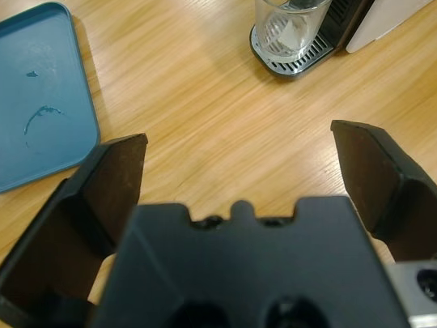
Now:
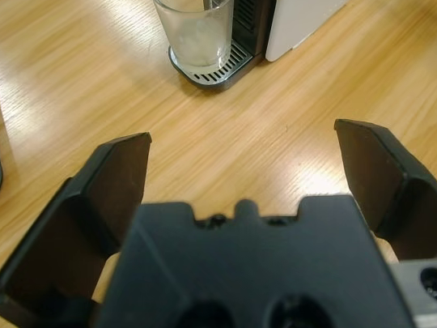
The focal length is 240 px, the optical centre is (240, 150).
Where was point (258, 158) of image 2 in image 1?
[322, 152]
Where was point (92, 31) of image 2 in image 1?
[177, 7]
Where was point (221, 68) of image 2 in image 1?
[300, 58]
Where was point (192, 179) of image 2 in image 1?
[257, 162]
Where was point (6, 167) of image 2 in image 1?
[103, 129]
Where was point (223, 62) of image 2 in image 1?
[303, 53]
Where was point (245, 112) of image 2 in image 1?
[315, 104]
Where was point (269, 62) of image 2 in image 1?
[347, 53]
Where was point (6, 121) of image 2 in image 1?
[102, 88]
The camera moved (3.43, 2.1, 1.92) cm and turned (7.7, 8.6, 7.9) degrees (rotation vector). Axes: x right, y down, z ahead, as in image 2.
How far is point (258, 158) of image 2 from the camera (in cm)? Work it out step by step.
In image 1: (322, 152)
Lens distortion: small
Without the rotation = (322, 152) rotated by (-7.7, -8.6, -7.9) degrees = (286, 175)
Disparity in x = 286 − 258 = 28 px
Pixels from centre = 286 − 240 = 46 px
Depth = (focal length × move right − pixels from centre × move ahead) / disparity = (240 × 3.43 − 46 × 1.92) / 28 = (823.2 − 88.32) / 28 = 734.88 / 28 = 26.2 cm
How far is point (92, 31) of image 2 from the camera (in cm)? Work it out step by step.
In image 1: (177, 7)
Lens distortion: small
Without the rotation = (177, 7) rotated by (-7.7, -8.6, -7.9) degrees = (125, 53)
Disparity in x = 125 − 92 = 33 px
Pixels from centre = 125 − 240 = -115 px
Depth = (focal length × move right − pixels from centre × move ahead) / disparity = (240 × 3.43 − (-115) × 1.92) / 33 = (823.2 − (-220.8)) / 33 = 1044 / 33 = 31.6 cm
